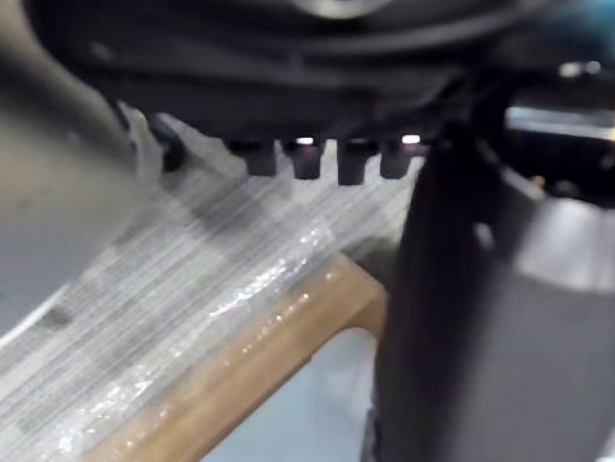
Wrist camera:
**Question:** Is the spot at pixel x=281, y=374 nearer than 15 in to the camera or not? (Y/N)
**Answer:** N.

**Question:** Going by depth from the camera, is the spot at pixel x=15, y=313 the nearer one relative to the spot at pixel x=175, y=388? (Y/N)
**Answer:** Y.

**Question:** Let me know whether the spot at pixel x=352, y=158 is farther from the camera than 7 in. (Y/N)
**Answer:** N.

